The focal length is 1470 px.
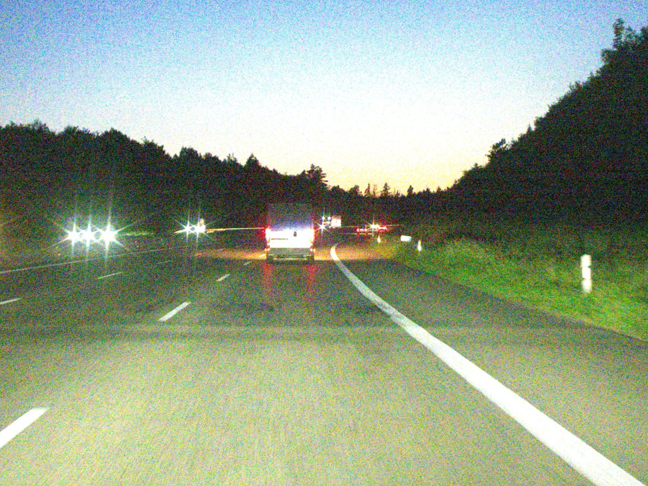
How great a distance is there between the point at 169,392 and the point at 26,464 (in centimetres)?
394

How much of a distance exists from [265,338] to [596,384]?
5710 mm

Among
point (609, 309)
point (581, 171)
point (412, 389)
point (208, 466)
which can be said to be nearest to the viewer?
point (208, 466)

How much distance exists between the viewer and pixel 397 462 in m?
9.33

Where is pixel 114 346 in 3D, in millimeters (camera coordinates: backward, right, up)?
(-17325, -2471, -1216)

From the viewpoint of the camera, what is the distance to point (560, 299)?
91.8 feet

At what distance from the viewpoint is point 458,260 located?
159 feet

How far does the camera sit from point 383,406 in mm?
12065

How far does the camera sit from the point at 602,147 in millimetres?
66344

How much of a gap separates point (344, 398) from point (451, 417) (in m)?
1.29

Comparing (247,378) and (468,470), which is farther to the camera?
(247,378)

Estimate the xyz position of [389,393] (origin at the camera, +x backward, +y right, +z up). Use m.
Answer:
(-13.13, 0.58, -1.33)

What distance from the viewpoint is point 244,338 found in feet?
61.1

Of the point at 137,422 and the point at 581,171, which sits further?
the point at 581,171

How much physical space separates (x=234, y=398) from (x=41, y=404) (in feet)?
5.44

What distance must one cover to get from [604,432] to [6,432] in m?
4.31

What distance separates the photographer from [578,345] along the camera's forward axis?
18.4 meters

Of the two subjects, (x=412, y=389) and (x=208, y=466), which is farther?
(x=412, y=389)

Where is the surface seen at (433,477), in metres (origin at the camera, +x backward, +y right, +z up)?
(-8.83, 0.66, -1.39)

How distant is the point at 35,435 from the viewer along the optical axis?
1040cm

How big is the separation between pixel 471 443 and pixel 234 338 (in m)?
8.67

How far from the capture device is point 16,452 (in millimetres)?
9488

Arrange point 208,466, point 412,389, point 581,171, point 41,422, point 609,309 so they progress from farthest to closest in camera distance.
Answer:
point 581,171 > point 609,309 > point 412,389 > point 41,422 > point 208,466
